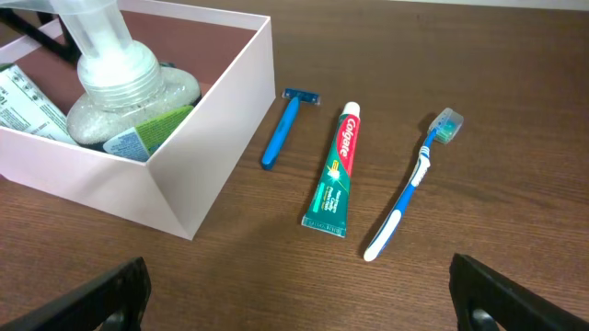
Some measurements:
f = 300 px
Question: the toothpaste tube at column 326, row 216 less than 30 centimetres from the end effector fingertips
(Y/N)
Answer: Y.

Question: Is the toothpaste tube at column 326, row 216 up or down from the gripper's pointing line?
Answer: Down.

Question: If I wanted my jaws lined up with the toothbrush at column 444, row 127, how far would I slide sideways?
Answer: Right: 15.0 centimetres.

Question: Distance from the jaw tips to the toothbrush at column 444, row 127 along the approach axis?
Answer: 21.2 centimetres.

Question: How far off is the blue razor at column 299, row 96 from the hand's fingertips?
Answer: 26.8 centimetres.

